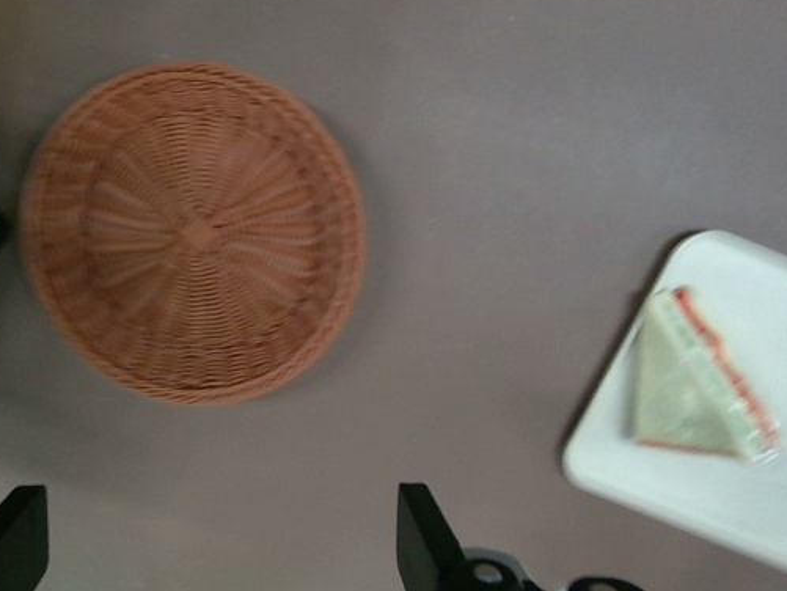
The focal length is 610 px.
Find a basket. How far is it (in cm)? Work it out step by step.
Location: (194, 220)
Edge pixels: (22, 233), (363, 233)
Size in pixels = 363 - 22 = 341 px
Physical size ≈ 29.4 cm
Distance from the camera = focal length × physical size / size in pixels = 610 × 29.4 / 341 = 52.6 cm
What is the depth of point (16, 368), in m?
0.609
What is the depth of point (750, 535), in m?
0.579
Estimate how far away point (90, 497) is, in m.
0.629
